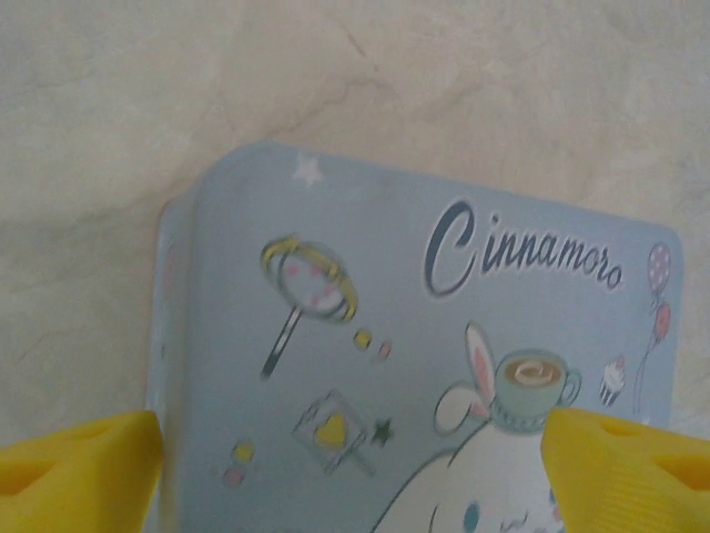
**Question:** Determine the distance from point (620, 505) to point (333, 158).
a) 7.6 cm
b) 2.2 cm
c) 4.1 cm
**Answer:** a) 7.6 cm

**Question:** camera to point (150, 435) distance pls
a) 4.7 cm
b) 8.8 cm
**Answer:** b) 8.8 cm

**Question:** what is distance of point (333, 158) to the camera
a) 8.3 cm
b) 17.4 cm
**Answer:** a) 8.3 cm

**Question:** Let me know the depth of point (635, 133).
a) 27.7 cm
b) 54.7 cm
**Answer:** a) 27.7 cm

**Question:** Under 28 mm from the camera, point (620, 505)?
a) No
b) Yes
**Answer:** a) No

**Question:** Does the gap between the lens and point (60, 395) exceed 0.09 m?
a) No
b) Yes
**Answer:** b) Yes

